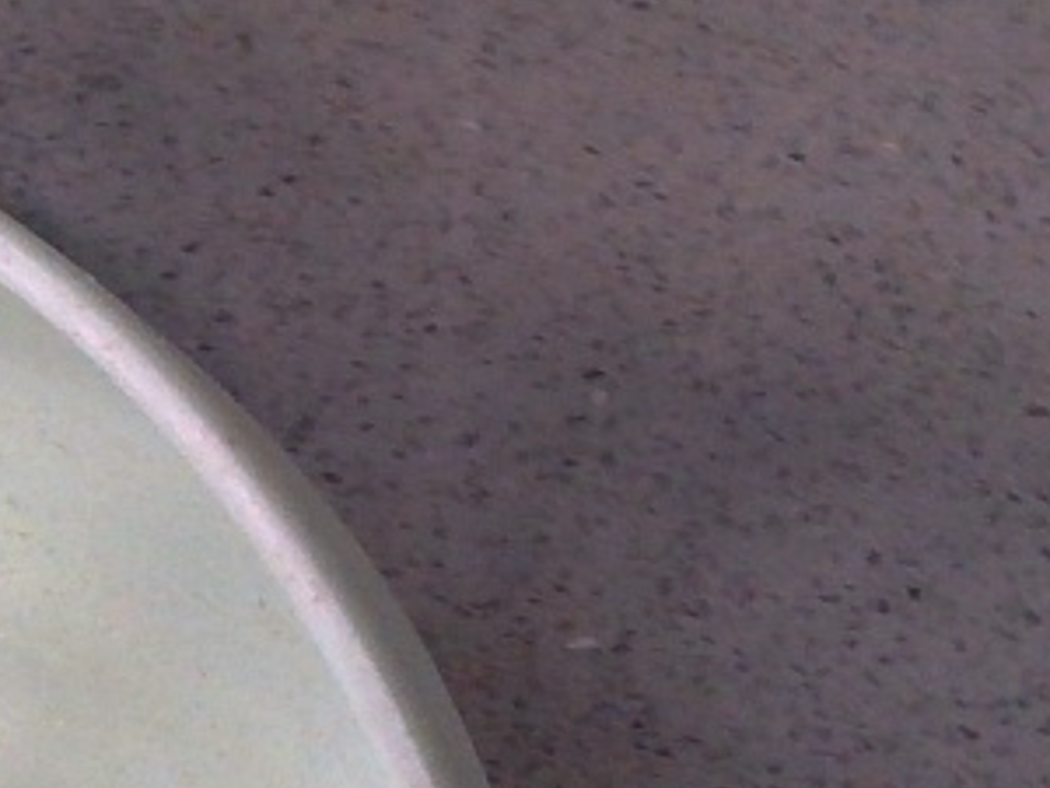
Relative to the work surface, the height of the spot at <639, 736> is 0cm.
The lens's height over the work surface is 24cm.
